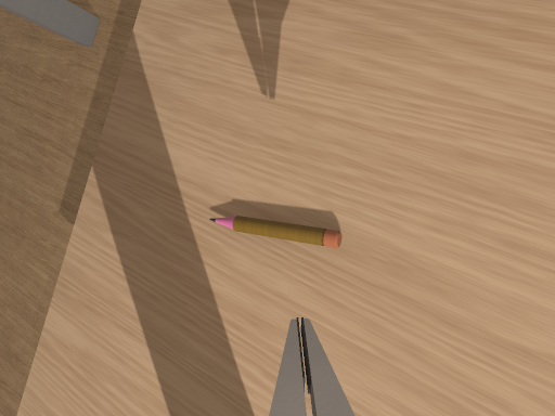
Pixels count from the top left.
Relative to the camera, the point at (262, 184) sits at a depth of 24.9 cm.
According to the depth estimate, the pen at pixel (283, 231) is 23.1 cm from the camera.
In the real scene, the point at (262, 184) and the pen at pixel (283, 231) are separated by 3.6 cm, point to point.
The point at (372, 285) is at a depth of 21.8 cm.
